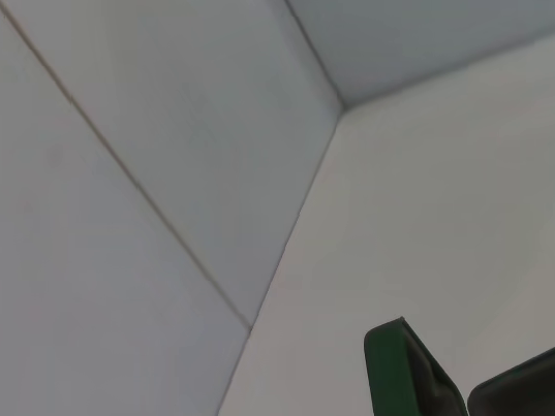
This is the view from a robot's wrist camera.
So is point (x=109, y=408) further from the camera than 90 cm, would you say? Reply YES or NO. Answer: NO
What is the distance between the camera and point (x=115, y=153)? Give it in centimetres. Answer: Estimated at 41.1 cm.
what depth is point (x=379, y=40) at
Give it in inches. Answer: Estimated at 25.7 in.
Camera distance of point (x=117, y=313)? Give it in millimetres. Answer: Close to 387 mm.
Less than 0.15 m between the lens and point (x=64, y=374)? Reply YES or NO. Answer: NO
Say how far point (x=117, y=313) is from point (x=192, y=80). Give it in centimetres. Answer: I get 20.0 cm.
